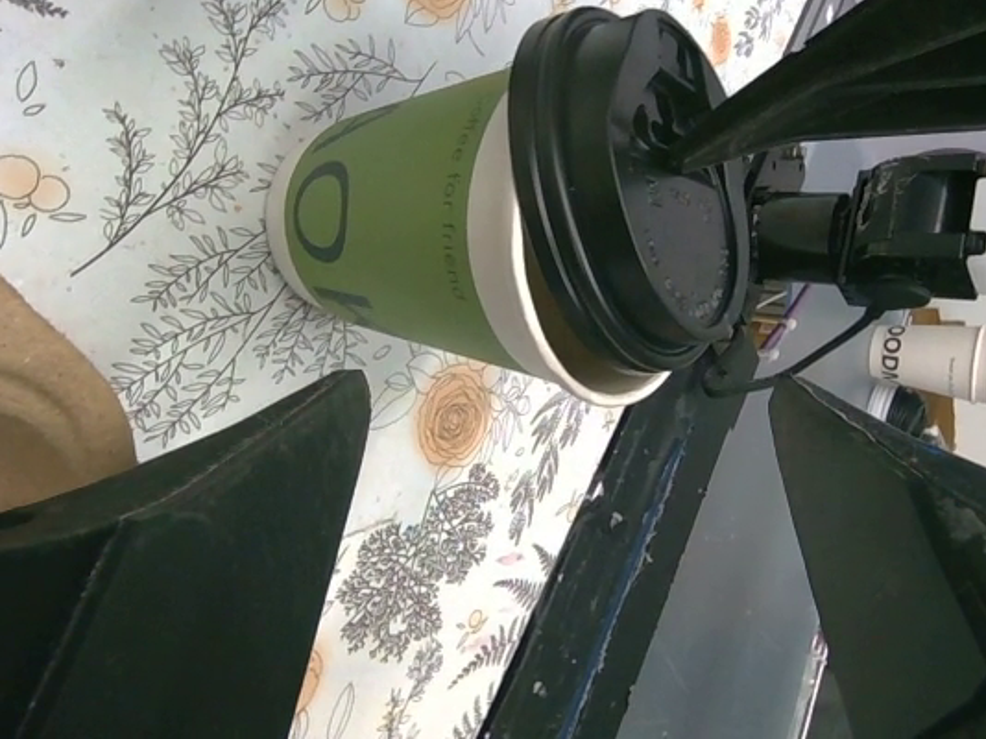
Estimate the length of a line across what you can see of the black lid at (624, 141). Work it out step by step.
True size ≈ 7.7 cm
Opposite edges: (609, 13), (651, 371)
Size in pixels = √((651 − 609)² + (371 − 13)²) = 360 px
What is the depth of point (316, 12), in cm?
22.2
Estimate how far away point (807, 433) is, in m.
0.13
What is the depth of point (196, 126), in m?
0.20
